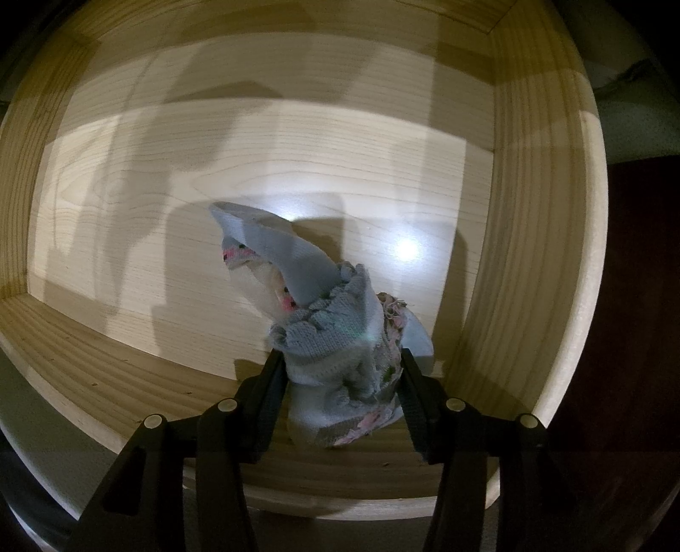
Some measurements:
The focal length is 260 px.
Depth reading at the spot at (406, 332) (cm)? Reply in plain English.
The depth is 11.0 centimeters.
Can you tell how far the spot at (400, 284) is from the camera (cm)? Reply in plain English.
14.5 centimeters, roughly.
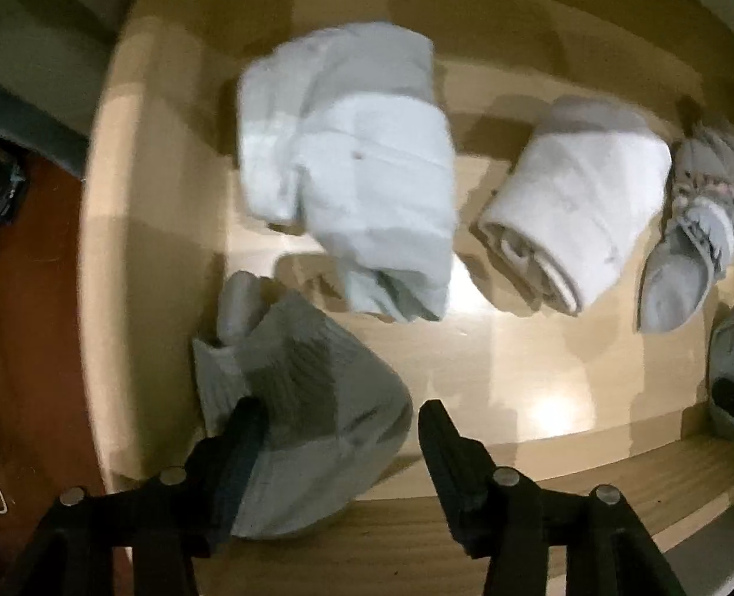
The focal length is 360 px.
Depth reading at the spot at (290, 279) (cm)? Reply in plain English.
The depth is 14.6 centimeters.
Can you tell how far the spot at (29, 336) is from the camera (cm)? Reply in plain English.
44.3 centimeters, roughly.
